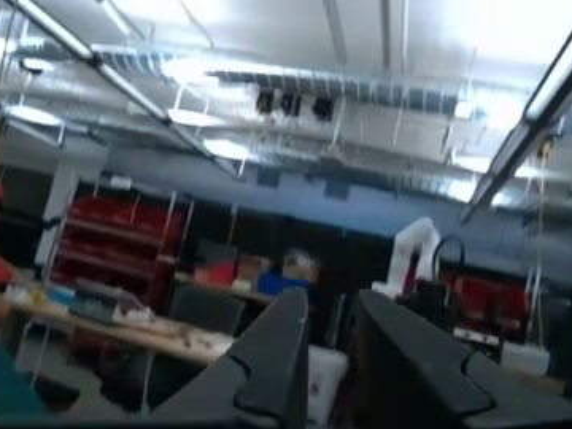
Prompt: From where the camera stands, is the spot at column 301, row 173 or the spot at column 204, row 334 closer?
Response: spot at column 204, row 334

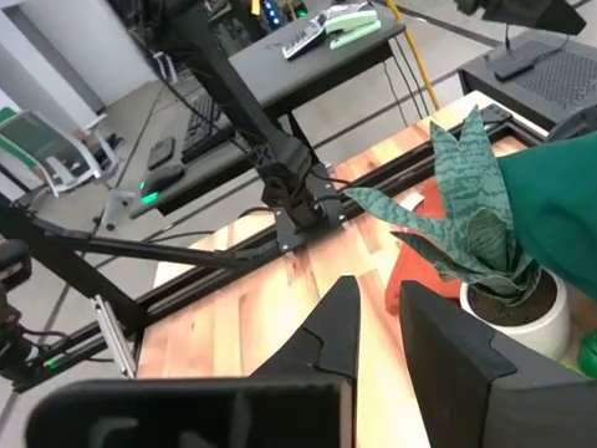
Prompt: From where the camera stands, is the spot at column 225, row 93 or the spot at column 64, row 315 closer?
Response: spot at column 225, row 93

